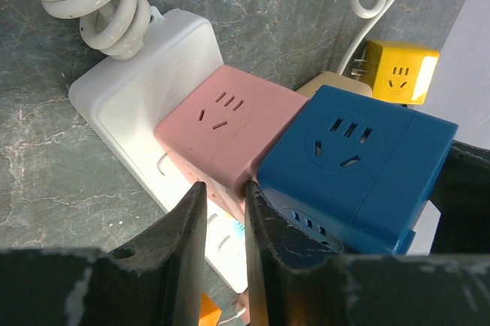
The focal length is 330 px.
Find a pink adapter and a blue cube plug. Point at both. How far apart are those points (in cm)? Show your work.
Pink adapter: at (218, 133), depth ≈ 15.5 cm
Blue cube plug: at (349, 167), depth ≈ 12.4 cm
Offset across the image ≈ 5.3 cm
Depth offset = 15.5 − 12.4 = 3.1 cm
Distance = √(offset across the image² + depth offset²) = √(5.3² + 3.1²) = 6.1 cm
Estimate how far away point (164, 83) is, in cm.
16.3
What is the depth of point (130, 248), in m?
0.075
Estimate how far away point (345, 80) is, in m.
0.314
